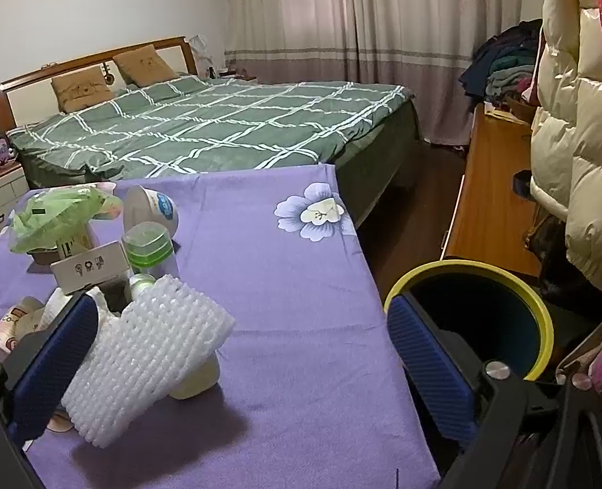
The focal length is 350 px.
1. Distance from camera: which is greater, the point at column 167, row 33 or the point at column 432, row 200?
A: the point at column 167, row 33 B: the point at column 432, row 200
A
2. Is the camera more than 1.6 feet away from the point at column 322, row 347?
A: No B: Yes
A
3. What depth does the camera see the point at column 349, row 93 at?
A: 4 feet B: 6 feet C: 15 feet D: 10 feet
B
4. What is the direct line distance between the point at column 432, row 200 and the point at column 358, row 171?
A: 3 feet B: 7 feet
A
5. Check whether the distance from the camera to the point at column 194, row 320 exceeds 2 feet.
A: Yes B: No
B
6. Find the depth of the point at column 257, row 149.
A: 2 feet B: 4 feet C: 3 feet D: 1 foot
B
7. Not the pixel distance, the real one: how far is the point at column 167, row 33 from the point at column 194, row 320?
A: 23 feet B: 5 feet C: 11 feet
C
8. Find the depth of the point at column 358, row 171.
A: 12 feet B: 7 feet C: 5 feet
C
